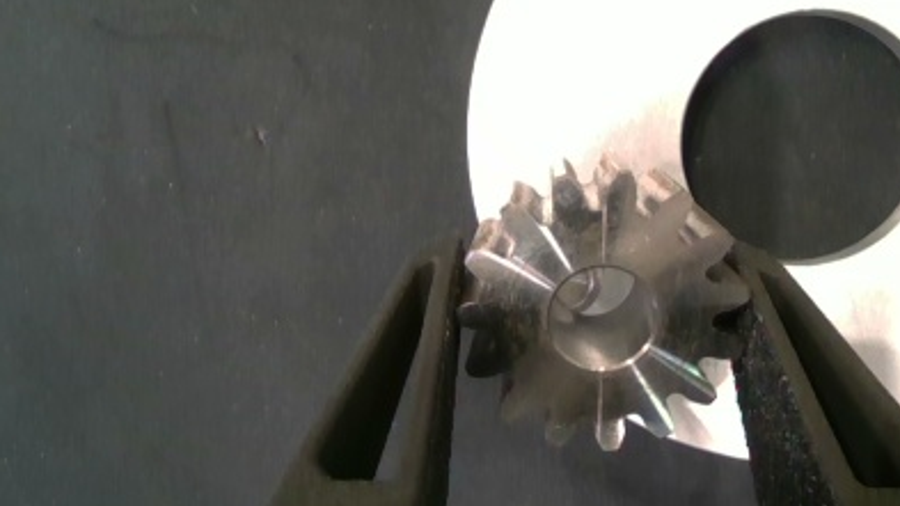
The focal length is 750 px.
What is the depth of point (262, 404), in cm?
17.5
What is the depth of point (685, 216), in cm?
10.5
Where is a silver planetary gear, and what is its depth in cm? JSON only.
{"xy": [603, 285], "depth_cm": 10.6}
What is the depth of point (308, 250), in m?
0.167
